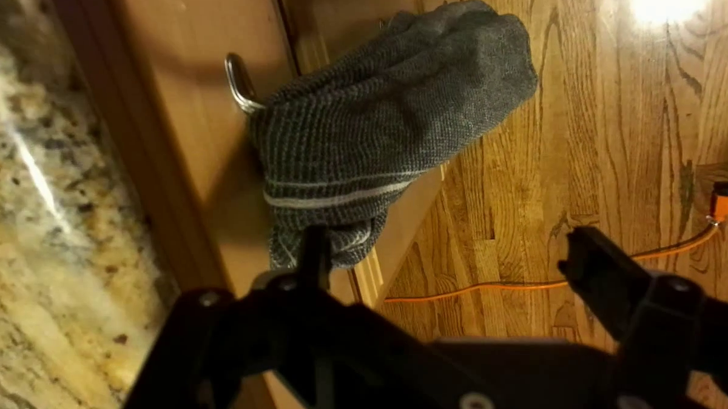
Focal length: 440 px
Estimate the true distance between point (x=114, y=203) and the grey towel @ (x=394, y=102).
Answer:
0.183 m
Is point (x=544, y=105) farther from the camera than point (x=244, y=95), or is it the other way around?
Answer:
point (x=544, y=105)
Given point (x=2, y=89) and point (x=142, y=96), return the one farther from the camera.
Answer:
point (x=142, y=96)
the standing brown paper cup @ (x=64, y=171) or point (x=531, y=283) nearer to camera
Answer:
not in this picture
